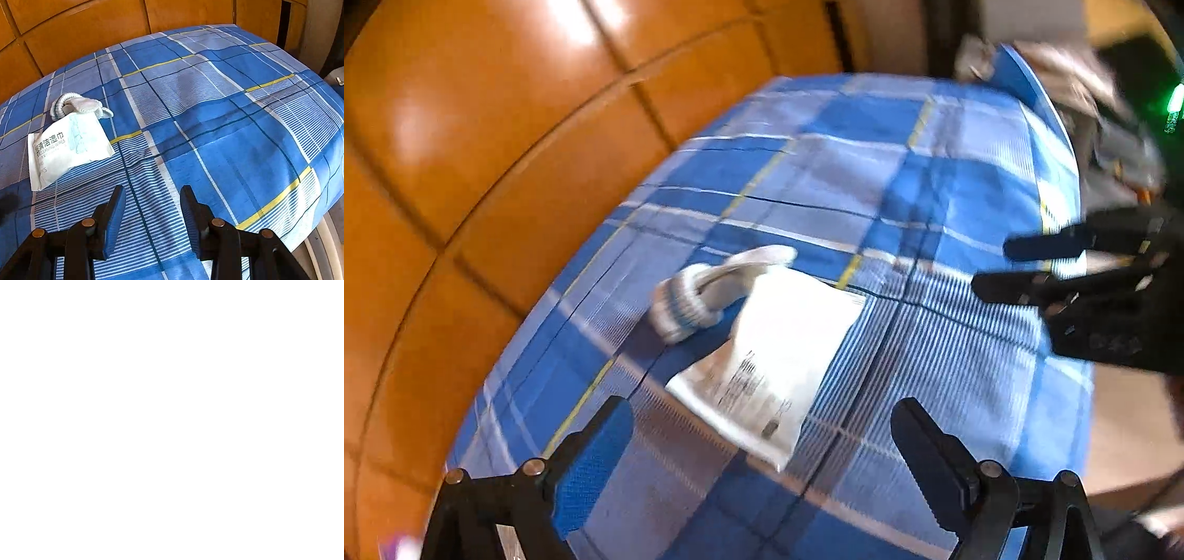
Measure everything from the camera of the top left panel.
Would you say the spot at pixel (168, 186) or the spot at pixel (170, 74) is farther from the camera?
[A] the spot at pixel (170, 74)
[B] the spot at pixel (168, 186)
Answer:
A
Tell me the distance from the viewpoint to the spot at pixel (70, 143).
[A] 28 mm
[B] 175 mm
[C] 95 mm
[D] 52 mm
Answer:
B
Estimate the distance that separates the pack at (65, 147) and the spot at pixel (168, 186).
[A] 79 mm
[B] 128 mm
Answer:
B
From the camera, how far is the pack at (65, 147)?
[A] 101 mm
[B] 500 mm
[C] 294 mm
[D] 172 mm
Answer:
D
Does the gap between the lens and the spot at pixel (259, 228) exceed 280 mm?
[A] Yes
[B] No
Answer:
B
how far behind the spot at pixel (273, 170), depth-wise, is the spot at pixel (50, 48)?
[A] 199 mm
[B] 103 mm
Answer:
A
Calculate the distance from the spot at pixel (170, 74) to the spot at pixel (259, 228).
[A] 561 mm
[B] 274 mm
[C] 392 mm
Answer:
B
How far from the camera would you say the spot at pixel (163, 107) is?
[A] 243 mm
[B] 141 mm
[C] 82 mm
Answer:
A
